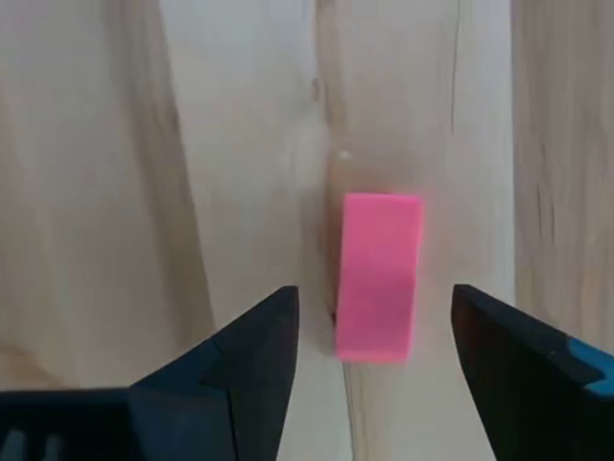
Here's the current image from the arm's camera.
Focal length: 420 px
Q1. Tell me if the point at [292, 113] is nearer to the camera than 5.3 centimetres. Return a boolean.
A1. False

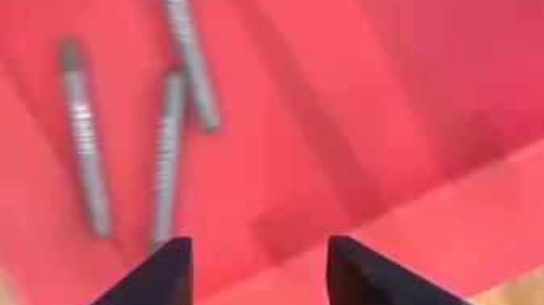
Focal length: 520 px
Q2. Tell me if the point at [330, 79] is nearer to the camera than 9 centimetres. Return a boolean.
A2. False

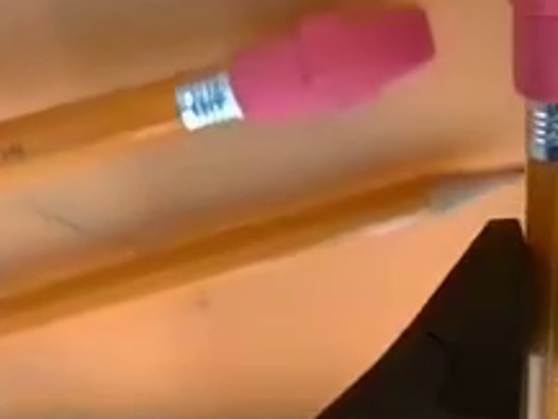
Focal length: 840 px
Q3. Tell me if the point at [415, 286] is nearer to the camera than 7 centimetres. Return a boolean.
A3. False

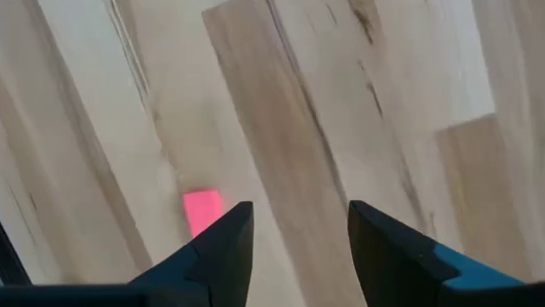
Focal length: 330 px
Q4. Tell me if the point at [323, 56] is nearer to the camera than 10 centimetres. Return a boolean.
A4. False

